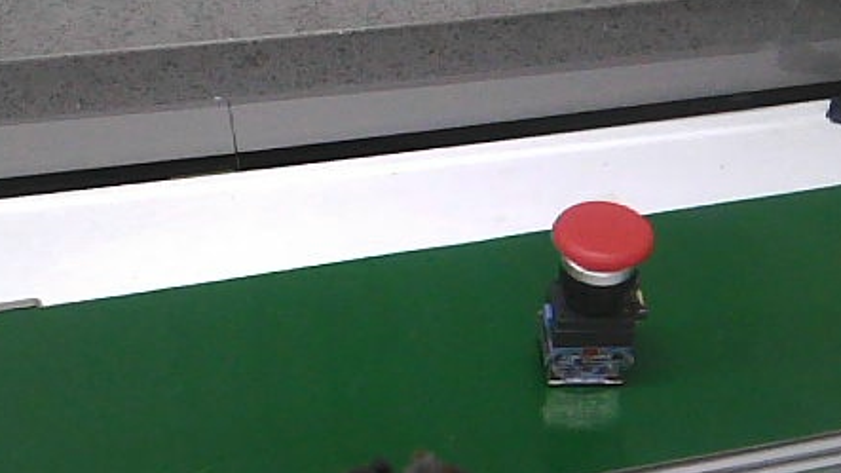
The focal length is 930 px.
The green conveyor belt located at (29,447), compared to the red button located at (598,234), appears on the left side in the image.
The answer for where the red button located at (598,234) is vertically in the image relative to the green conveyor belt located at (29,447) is up.
